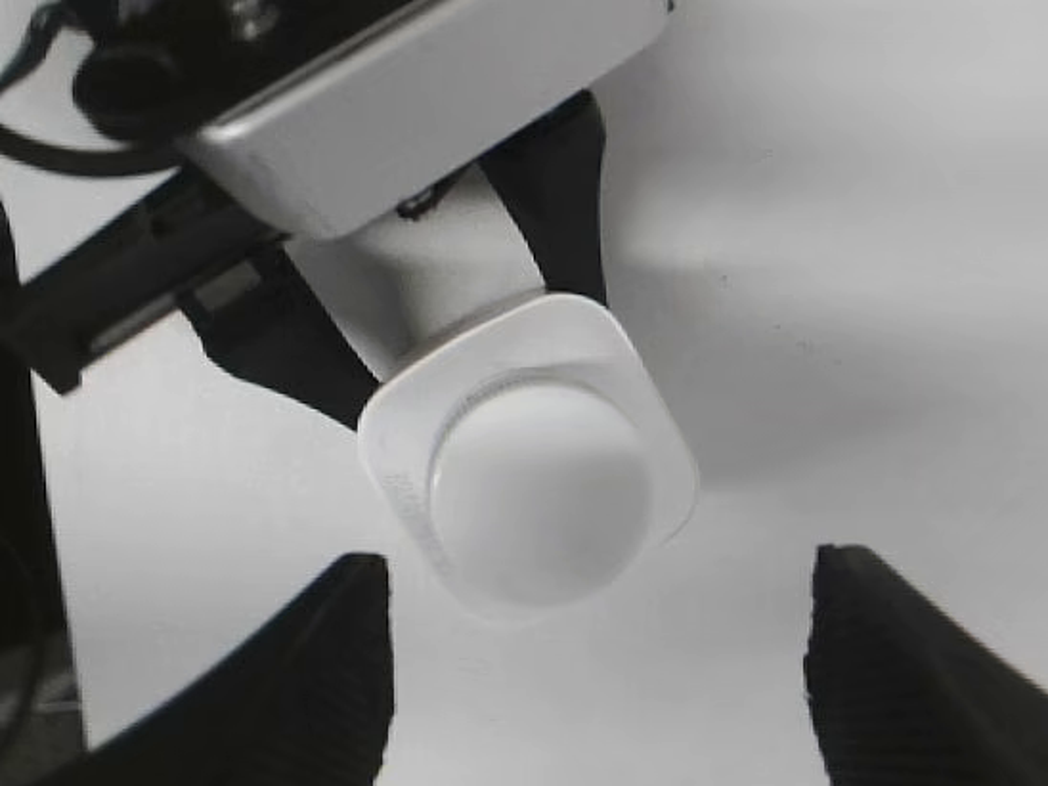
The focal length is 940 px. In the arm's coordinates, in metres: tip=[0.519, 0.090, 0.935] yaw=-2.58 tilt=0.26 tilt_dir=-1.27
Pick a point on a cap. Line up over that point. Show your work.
Cap: at (540, 484)
Going straight down, the gripper lands at: (586, 533)
Gap right in the picture ≈ -0.007 m
Gap up in the picture ≈ 0.009 m
Picture right, in the arm's axes = (cos(yaw), sin(yaw)) = (cos(-2.58), sin(-2.58)) = (-0.846, -0.533)
Picture up, in the arm's axes = (-sin(yaw), cos(yaw)) = (0.533, -0.846)
Move = gap right × picture right + gap up × picture up = -0.007 × (-0.846, -0.533) + 0.009 × (0.533, -0.846) = (0.011, -0.004) m
New position = tip + move = (0.519, 0.090) + (0.011, -0.004) = (0.530, 0.086) m
Length of the move = √(0.011² + (-0.004)²) = 0.012 m
Lined up before moving (within 0.02 m)? 0.012 < 0.02, so yes
